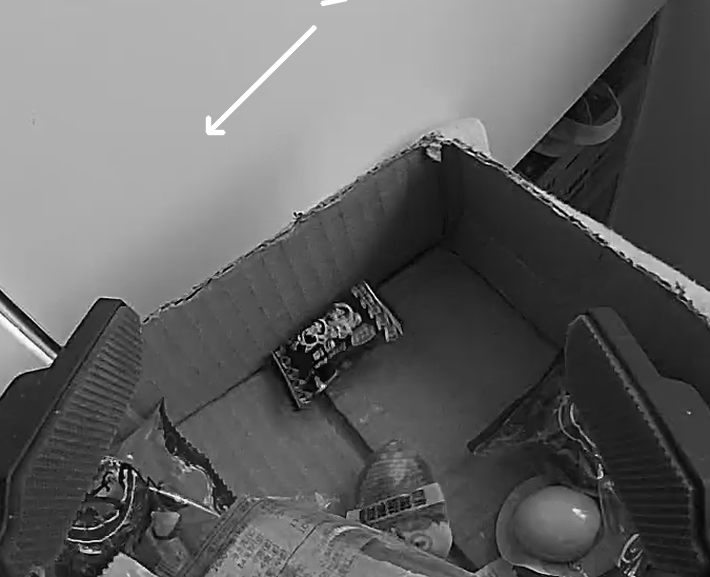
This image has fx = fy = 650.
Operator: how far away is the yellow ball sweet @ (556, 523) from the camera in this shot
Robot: 18.3 centimetres
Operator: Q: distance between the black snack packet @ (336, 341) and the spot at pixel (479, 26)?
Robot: 18.0 centimetres
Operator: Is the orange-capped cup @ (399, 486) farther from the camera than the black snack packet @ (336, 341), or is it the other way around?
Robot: the black snack packet
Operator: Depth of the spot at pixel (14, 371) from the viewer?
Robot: 20.9 centimetres
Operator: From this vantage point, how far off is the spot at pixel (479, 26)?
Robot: 30.6 centimetres
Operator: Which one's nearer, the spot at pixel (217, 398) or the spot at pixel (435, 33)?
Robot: the spot at pixel (217, 398)
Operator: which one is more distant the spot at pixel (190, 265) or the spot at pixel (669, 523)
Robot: the spot at pixel (190, 265)
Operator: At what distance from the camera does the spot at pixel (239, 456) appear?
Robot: 22.8 centimetres
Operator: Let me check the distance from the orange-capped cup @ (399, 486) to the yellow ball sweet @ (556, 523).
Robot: 5.1 centimetres
